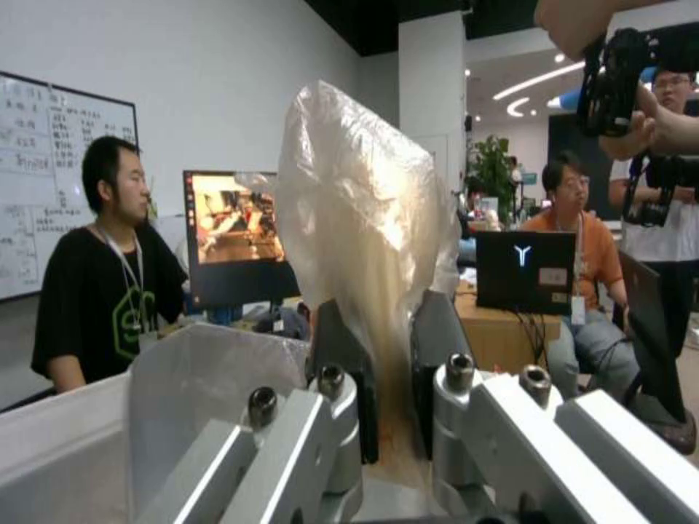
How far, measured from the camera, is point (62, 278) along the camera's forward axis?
123.1 cm

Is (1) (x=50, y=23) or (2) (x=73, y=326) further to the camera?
(1) (x=50, y=23)

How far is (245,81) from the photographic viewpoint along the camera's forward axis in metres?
3.60

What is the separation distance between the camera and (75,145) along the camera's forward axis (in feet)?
6.79

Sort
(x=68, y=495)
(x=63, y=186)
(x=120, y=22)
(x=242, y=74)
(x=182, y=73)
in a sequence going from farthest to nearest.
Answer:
(x=242, y=74)
(x=182, y=73)
(x=120, y=22)
(x=63, y=186)
(x=68, y=495)

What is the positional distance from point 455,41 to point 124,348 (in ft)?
17.27

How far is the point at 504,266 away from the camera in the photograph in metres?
1.40

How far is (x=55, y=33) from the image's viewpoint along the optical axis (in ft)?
6.74

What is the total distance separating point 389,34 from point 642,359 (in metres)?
5.30

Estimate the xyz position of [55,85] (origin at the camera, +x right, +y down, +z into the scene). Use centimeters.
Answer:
(-165.3, -77.4, 197.7)

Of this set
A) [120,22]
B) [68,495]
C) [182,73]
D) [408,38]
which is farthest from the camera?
[408,38]

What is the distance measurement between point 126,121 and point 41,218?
0.71m

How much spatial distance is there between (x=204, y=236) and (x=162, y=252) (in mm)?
529

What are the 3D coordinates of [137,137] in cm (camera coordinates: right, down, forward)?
(-148.2, -69.1, 247.4)

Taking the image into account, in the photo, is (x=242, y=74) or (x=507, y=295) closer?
(x=507, y=295)

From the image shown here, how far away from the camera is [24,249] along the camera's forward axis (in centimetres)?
185.2

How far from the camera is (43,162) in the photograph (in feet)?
6.30

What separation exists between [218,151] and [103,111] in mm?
1136

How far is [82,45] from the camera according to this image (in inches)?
86.04

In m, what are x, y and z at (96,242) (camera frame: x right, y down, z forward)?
(-0.963, -0.073, 1.342)

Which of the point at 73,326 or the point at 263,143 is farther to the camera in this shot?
the point at 263,143

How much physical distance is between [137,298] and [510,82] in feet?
18.78

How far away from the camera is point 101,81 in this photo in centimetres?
230.4
